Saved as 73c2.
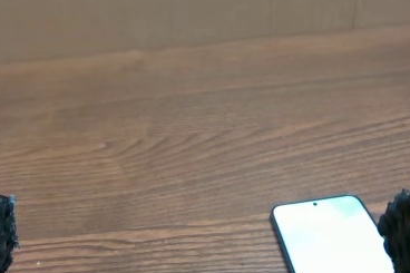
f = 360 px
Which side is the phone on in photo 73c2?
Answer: Right.
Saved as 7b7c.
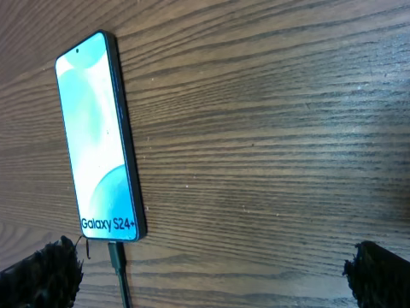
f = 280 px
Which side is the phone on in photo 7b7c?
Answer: Left.
